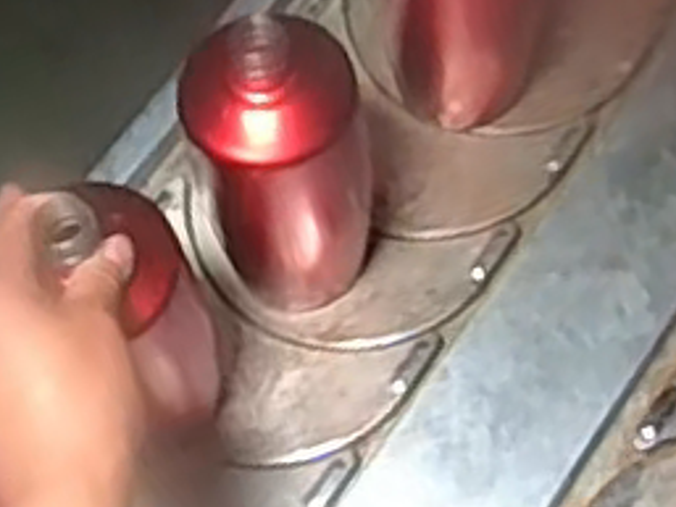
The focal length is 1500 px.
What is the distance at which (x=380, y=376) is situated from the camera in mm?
778

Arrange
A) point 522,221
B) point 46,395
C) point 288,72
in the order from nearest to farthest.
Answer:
1. point 46,395
2. point 288,72
3. point 522,221

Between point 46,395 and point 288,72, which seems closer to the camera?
point 46,395

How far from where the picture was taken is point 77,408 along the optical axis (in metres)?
0.530

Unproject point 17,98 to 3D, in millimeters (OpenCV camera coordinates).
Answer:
(-368, -178, 1733)

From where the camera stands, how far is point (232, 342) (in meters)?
0.788

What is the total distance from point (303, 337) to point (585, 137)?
0.190 m

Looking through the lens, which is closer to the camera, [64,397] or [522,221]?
[64,397]

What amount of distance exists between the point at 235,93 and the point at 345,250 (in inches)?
6.19

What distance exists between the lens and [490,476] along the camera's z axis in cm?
73.3

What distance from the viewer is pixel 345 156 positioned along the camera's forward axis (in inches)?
28.26

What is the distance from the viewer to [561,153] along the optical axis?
0.822 metres

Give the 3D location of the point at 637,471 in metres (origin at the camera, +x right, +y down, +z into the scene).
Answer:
(0.150, 0.109, 0.746)

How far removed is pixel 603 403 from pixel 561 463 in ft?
0.131

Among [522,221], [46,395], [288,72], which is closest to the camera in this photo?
[46,395]

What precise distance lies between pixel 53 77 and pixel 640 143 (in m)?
1.059

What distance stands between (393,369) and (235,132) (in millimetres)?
182

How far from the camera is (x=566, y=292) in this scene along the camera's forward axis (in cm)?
76.7

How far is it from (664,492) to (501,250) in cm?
15.3

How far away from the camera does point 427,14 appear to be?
0.752 m

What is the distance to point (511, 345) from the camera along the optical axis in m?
0.755

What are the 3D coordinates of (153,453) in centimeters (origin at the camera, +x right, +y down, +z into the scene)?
(-8.7, 9.5, 71.0)
